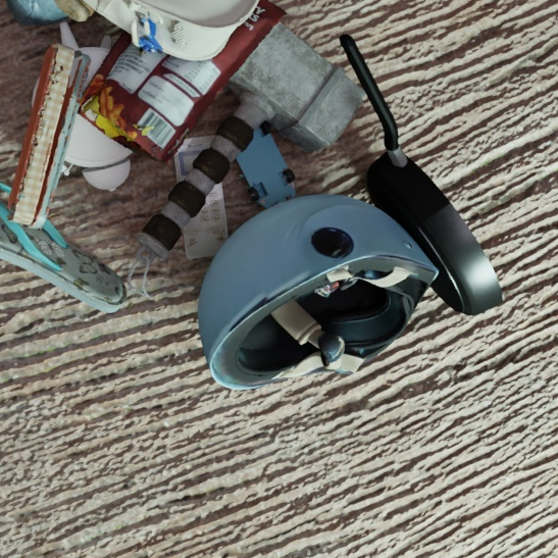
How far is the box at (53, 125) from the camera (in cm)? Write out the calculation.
Edges: (71, 47), (23, 227)
Actual size ≈ 18.3 cm
Size in pixels = √((71 - 23)² + (227 - 47)²) = 186 px
Focal length ≈ 940 px
Depth = focal length · actual size / size in pixels = 940 · 18.3 / 186 = 92.5 cm
